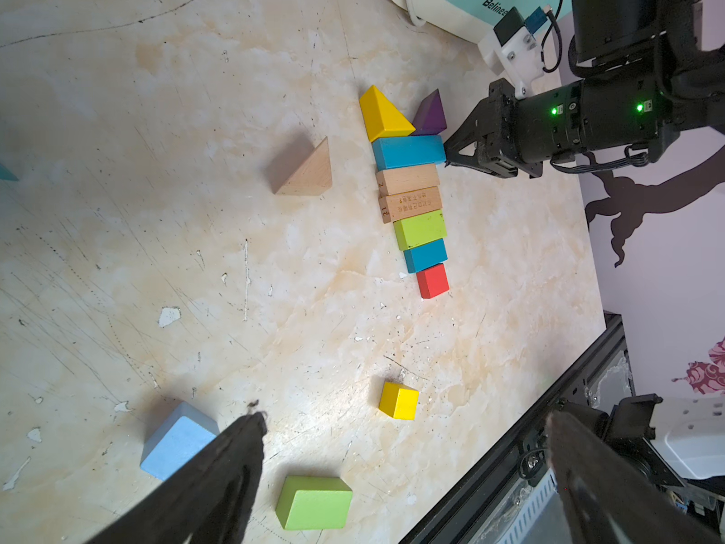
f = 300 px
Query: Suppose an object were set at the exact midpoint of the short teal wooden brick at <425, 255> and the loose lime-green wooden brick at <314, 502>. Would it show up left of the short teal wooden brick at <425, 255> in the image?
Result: yes
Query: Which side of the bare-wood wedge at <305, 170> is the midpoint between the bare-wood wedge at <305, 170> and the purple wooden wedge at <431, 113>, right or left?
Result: right
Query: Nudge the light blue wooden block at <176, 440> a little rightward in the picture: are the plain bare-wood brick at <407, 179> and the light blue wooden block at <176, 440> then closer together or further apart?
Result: closer together
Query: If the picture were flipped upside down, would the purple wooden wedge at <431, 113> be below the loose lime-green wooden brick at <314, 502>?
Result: yes
